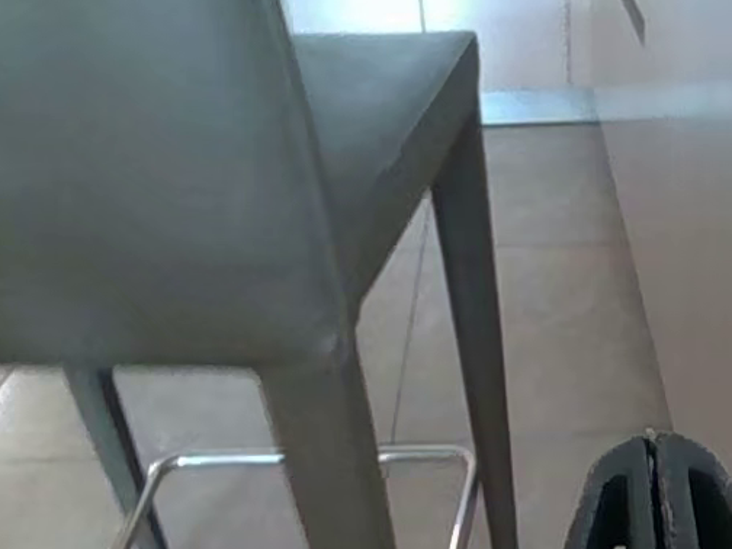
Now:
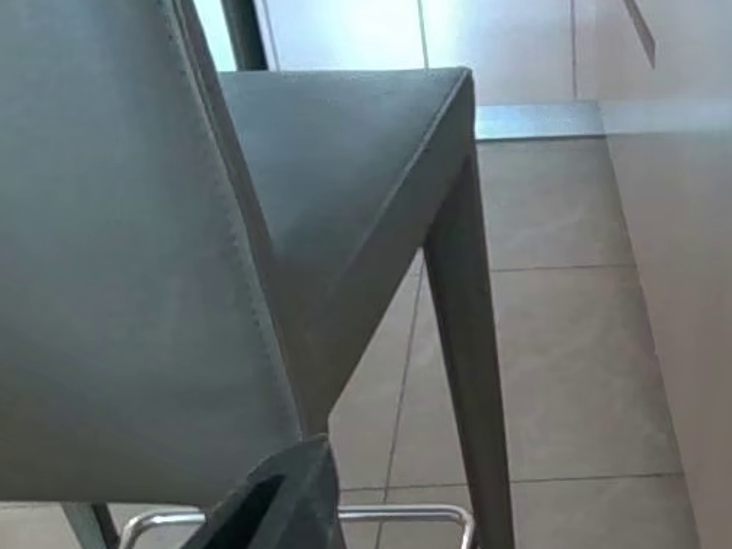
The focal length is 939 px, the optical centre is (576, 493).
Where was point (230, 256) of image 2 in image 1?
[291, 148]
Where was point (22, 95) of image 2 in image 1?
[136, 11]
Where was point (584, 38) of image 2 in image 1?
[579, 25]
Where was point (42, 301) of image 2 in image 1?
[140, 184]
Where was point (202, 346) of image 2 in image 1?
[266, 224]
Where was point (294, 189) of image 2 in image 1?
[325, 125]
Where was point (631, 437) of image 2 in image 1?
[622, 398]
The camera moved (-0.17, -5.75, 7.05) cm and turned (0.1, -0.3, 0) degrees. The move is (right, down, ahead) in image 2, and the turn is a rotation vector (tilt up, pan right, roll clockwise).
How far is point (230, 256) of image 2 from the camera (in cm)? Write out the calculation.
Match in image 1: (291, 148)
Lens distortion: small
With the camera's turn undone = (291, 148) rotated by (-0.1, 0.3, 0) degrees = (297, 150)
Disparity in y = 150 - 256 = -106 px
Pixels from centre = 150 - 493 = -343 px
Depth = (focal length × move down - pixels from centre × move ahead) / disparity = (939 × (-5.75) - (-343) × 7.05) / (-106) = (-5399.25 - (-2418.15)) / (-106) = -2981.1 / (-106) = 28.1 cm
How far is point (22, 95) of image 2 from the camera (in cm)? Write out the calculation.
Match in image 1: (136, 11)
Lens distortion: small
With the camera's turn undone = (136, 11) rotated by (-0.1, 0.3, 0) degrees = (142, 14)
Disparity in x = 142 - 22 = 120 px
Pixels from centre = 142 - 576 = -434 px
Depth = (focal length × move right - pixels from centre × move ahead) / disparity = (939 × (-0.17) - (-434) × 7.05) / 120 = (-159.63 - (-3059.7)) / 120 = 2900.07 / 120 = 24.2 cm
